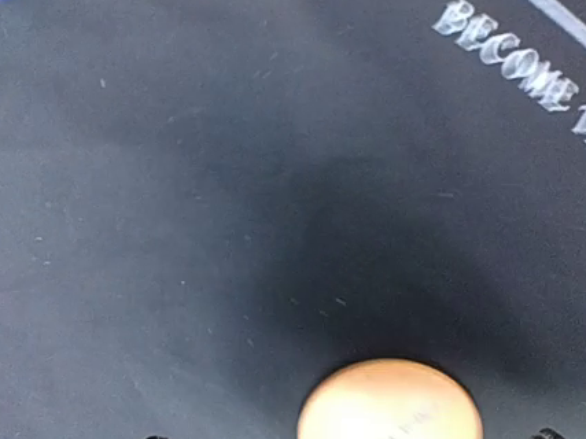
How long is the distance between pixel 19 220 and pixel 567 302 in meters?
0.150

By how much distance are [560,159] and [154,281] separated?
104mm

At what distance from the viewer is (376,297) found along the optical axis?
109mm

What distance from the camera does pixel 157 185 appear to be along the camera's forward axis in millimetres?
112

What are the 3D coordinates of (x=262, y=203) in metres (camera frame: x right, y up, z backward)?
(-0.007, 0.004, -0.108)

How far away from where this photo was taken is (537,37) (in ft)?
0.295

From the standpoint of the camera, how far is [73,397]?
0.432 feet

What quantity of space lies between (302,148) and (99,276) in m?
0.065

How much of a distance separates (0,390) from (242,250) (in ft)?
0.364

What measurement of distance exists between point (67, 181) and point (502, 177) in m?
0.109

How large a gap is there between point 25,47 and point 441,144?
0.112 meters

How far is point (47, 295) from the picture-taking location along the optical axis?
125mm

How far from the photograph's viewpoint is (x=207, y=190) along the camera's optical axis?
11.0cm

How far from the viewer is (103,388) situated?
0.421 feet

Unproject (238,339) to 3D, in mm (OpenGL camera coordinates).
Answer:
(-14, -31, -117)

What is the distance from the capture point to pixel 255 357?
117 millimetres

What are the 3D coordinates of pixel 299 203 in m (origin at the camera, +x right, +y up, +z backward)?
(0.002, 0.004, -0.107)

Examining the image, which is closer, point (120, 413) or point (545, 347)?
point (545, 347)

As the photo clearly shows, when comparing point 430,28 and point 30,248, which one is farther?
point 30,248

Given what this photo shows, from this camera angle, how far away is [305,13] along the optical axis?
98 millimetres

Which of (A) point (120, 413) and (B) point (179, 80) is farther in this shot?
(A) point (120, 413)
